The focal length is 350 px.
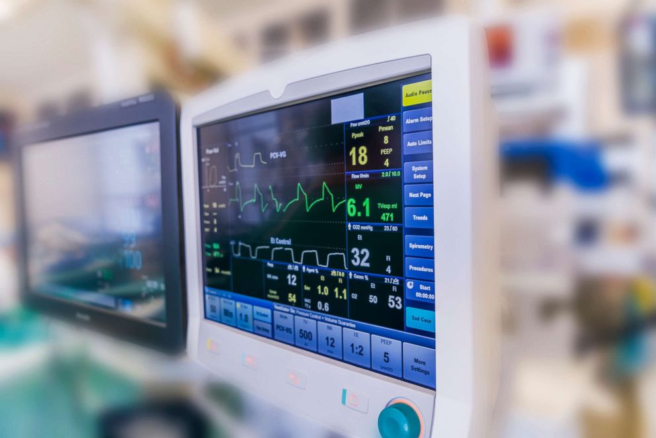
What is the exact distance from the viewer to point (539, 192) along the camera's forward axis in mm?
779

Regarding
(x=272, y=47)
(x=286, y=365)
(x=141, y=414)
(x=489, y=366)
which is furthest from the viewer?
(x=272, y=47)

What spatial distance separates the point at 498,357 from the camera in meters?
0.40

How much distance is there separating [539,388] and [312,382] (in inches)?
18.9

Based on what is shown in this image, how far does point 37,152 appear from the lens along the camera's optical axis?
0.65m

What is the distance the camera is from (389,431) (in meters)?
0.30

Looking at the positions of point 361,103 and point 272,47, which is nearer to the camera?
point 361,103

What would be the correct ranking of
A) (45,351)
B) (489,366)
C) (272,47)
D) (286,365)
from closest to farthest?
(489,366), (286,365), (45,351), (272,47)

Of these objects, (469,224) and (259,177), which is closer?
(469,224)

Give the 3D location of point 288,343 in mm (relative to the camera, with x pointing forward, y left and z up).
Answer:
(395, 44, -140)

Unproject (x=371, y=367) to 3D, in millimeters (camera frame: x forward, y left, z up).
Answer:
(329, -41, -139)

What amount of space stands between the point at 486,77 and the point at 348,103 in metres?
0.12

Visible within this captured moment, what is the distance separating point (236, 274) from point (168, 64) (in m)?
0.57

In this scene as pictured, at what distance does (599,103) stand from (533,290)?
0.43 m

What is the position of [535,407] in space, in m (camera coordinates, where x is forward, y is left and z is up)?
(0.55, -0.33, -0.30)

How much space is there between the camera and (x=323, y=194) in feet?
1.20

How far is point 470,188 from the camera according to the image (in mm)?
262

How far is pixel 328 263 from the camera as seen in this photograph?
0.36 metres

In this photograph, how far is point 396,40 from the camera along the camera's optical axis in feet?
0.99

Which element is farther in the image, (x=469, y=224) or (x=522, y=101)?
(x=522, y=101)

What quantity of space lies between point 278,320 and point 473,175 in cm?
27

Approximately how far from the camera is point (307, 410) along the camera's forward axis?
364mm

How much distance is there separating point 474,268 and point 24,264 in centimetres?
84
